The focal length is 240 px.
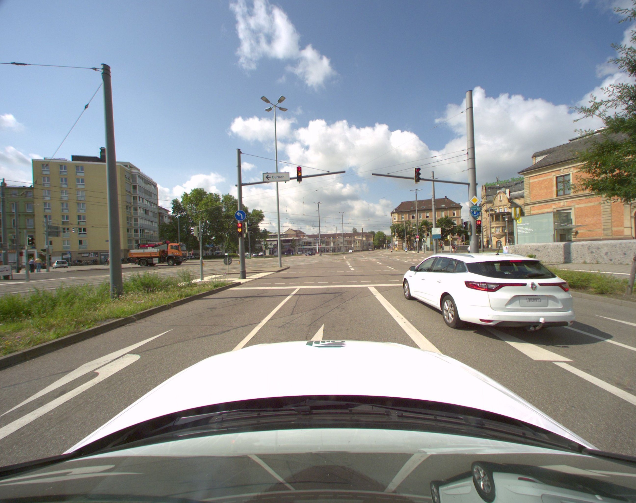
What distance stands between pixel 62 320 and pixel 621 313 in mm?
12128

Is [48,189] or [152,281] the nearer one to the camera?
[152,281]

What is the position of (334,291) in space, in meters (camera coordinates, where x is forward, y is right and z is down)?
(8.92, 0.46, 1.53)

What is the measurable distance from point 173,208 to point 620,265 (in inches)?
3098

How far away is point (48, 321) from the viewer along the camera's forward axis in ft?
15.5

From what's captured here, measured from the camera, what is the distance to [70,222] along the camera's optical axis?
52.2 meters

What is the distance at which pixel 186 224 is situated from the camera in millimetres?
62399

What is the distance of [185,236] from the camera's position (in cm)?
6147

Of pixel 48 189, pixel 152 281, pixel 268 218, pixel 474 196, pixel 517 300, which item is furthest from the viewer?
pixel 48 189

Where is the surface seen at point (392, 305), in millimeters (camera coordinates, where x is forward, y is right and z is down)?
(6574, 1939, 1510)

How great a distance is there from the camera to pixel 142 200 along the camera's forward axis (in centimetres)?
6234

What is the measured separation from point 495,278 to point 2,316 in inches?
404

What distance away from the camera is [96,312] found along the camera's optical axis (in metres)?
5.82

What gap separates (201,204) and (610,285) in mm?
69530

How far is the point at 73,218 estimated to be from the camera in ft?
172

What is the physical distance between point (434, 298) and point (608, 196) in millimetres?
5901

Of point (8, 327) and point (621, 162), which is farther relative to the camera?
point (621, 162)

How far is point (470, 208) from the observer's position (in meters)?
14.2

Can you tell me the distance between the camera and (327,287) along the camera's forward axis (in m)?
9.83

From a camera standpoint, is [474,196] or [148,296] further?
[474,196]

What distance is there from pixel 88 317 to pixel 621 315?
38.6 ft

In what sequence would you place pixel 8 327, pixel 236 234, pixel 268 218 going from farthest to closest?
pixel 236 234
pixel 268 218
pixel 8 327

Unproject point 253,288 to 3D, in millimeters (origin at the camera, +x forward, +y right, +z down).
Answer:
(9931, -2891, 1581)
